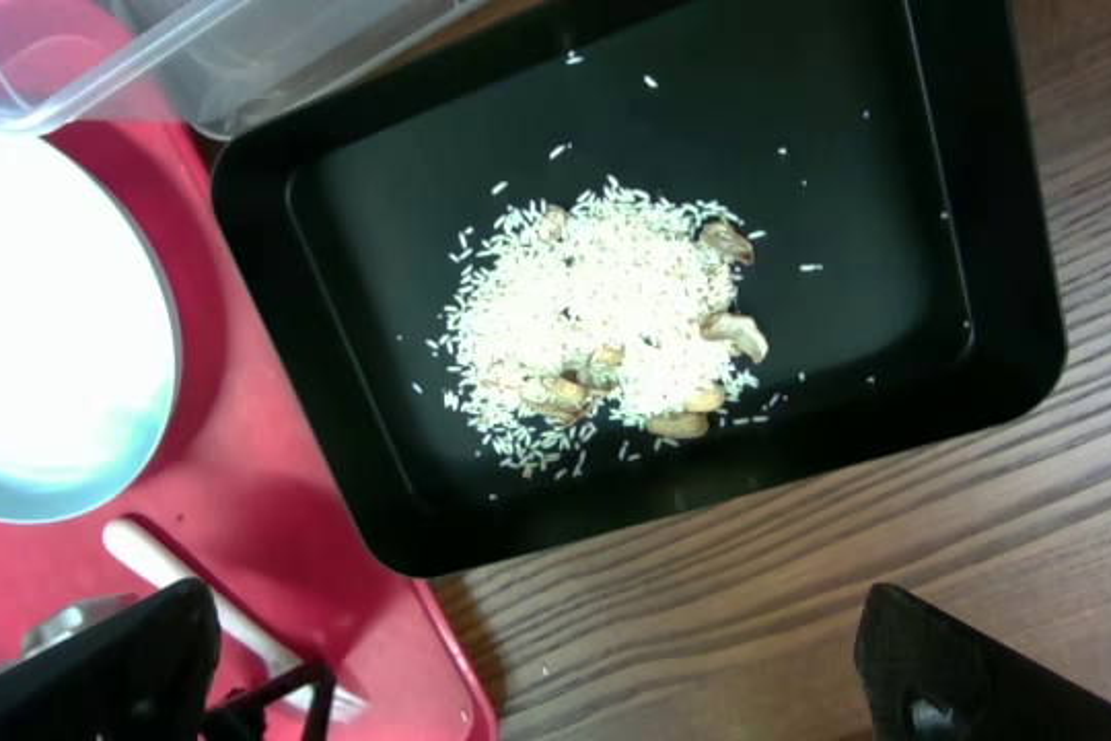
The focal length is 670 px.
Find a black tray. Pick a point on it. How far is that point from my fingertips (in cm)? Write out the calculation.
Where the fingertips would meet: at (535, 614), depth ≈ 9.5 cm
Black tray: at (916, 330), depth ≈ 26.6 cm
Forward = object depth − fingertip depth = 26.6 − 9.5 = 17.1 cm
Right of the fingertips ≈ 15.2 cm
Down from the fingertips ≈ -5.0 cm
Distance = √(forward² + right² + down²) = √(17.1² + 15.2² + (-5.0)²) = 23.4 cm
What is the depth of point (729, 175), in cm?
25.7
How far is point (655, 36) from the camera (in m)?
0.25
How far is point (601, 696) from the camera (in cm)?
33.0
